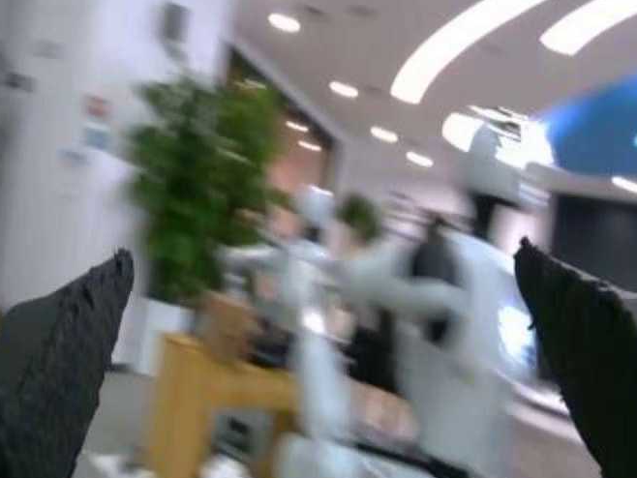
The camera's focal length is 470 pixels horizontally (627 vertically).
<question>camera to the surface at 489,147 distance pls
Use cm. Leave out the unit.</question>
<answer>114.5</answer>
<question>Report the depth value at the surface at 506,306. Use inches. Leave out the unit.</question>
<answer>40.5</answer>
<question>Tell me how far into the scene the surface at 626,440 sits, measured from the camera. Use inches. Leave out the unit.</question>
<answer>3.4</answer>
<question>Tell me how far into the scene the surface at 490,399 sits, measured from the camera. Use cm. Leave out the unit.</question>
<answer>100.6</answer>
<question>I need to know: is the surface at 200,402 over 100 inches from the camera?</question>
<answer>no</answer>
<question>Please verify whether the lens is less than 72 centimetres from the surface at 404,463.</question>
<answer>no</answer>
